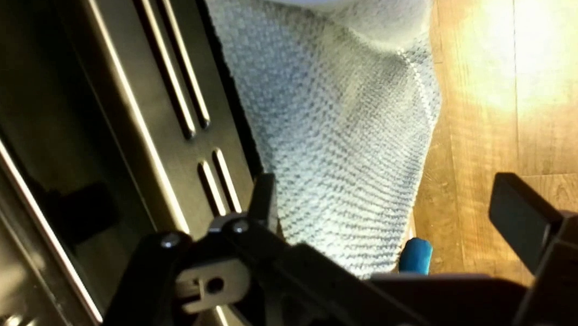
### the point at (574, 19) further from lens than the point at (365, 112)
Yep

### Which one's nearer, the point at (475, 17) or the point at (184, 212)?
The point at (184, 212)

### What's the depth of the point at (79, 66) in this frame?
Approx. 143 millimetres

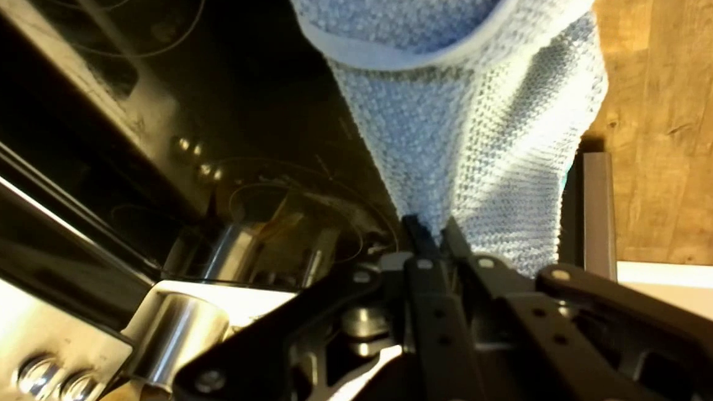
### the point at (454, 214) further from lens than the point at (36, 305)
Nope

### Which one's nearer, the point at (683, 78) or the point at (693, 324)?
The point at (693, 324)

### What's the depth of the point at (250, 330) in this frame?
Approx. 99 millimetres

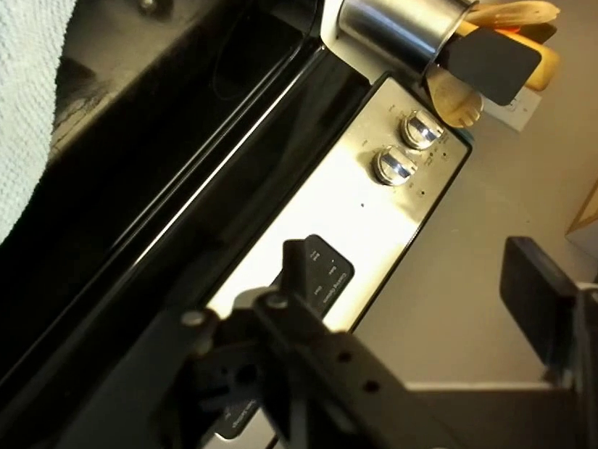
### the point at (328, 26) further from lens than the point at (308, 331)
Yep

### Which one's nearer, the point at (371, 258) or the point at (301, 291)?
The point at (301, 291)

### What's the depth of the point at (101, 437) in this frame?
Approx. 83 millimetres

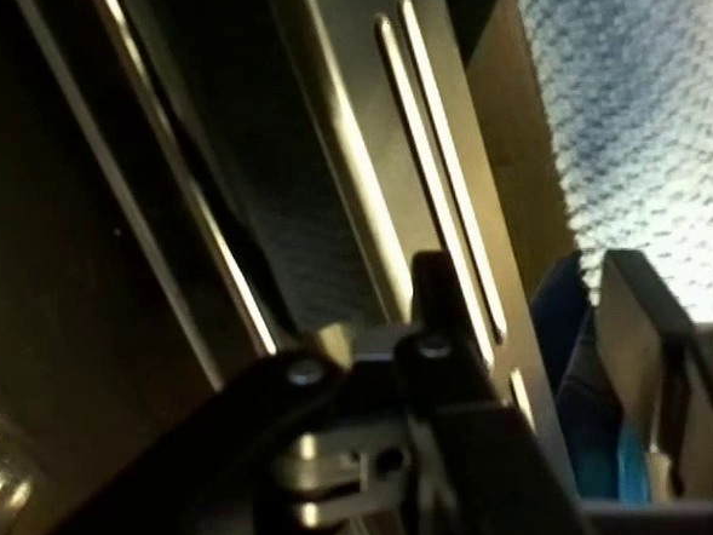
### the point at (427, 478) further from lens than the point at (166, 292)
Nope

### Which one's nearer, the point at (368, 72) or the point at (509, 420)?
The point at (509, 420)

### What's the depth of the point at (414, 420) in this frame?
Approx. 111 millimetres

